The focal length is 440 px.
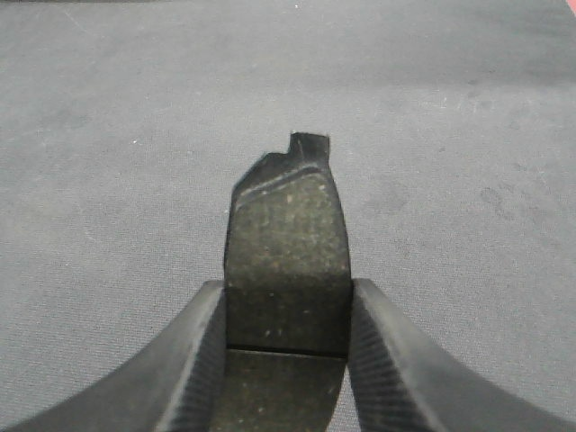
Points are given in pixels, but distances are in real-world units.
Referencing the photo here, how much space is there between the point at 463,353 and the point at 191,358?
0.32 meters

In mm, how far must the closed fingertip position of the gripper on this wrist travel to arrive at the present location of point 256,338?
11

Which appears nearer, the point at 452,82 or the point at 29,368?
the point at 29,368

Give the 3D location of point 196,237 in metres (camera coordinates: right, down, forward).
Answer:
(-0.092, 0.036, 0.450)

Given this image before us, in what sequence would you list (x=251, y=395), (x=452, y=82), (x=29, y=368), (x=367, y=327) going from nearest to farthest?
(x=367, y=327) < (x=251, y=395) < (x=29, y=368) < (x=452, y=82)

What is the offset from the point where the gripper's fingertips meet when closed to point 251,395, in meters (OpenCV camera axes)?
(-0.010, 0.023, 0.002)

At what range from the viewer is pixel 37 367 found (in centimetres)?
37.0

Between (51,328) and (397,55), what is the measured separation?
564 millimetres

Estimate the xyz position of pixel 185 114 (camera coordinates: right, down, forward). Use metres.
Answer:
(-0.136, -0.117, 0.598)

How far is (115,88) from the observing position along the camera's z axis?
656 mm

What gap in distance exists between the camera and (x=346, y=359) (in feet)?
0.40

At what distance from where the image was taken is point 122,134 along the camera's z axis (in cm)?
57.6

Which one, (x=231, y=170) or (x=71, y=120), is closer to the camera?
(x=231, y=170)

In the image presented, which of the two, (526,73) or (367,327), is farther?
(526,73)

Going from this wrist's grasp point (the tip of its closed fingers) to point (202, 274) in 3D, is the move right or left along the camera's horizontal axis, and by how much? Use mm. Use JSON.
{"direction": "left", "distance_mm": 80}

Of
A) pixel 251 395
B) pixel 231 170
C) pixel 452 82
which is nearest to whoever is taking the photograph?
pixel 251 395

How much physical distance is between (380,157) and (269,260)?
41.6 cm

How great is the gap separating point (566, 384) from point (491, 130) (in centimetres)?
30.1

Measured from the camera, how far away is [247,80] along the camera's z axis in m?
0.65

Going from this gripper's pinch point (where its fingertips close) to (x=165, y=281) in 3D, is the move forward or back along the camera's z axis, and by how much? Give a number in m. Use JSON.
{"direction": "forward", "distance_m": 0.296}

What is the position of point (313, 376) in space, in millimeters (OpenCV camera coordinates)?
(7, 48, 122)

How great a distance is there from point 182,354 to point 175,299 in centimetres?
33.6

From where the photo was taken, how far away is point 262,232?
0.398 ft

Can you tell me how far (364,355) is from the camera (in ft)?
0.34

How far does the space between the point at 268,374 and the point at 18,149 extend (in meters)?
0.57

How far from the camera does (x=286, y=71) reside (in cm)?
65.6

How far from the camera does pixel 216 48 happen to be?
0.72 metres
